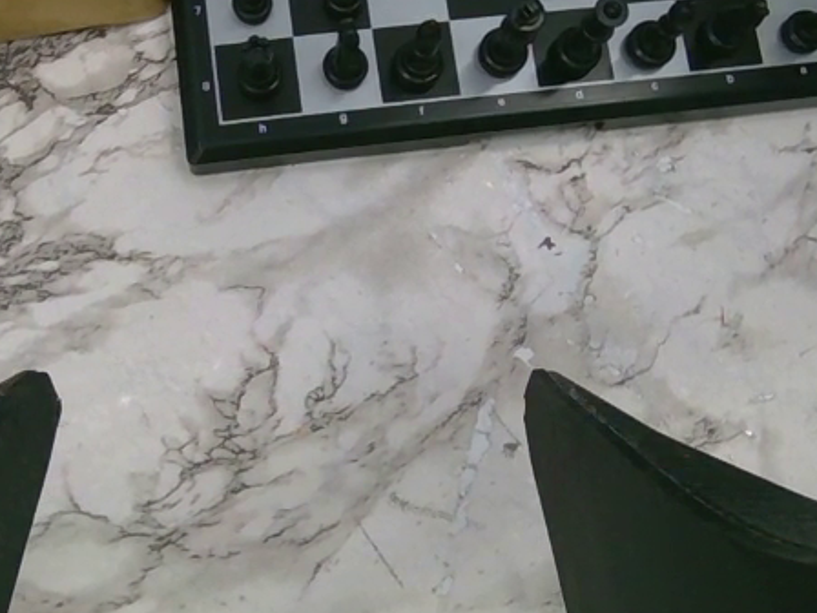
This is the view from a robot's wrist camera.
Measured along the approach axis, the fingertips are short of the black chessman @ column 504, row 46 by 184 mm.
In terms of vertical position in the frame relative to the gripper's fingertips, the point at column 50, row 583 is further down.
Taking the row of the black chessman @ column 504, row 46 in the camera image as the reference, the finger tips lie below it.
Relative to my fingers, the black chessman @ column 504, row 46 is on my right.
